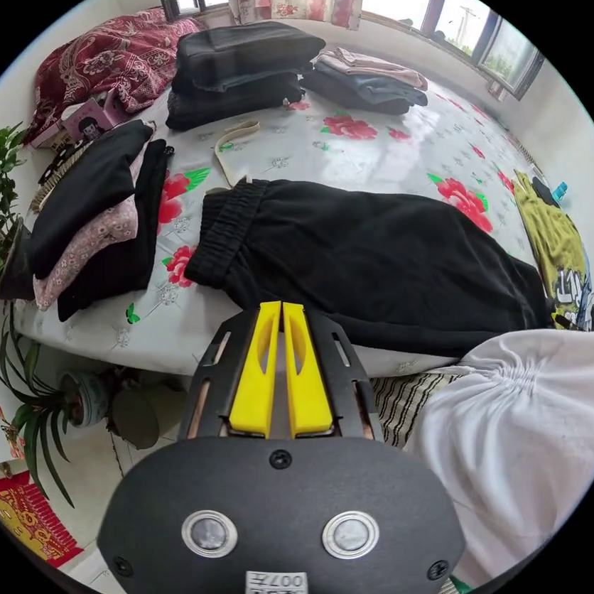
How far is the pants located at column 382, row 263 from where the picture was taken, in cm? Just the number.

29.2

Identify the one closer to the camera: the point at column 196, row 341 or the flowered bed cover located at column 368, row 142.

point at column 196, row 341

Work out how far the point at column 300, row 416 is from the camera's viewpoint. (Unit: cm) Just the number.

6.2

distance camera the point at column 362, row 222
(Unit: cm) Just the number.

30.8

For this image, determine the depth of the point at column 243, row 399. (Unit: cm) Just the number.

6.6

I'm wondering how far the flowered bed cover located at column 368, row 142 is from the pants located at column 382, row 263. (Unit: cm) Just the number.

36.0

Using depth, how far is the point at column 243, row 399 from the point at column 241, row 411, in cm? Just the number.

0.5

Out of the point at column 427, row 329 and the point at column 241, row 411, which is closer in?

point at column 241, row 411

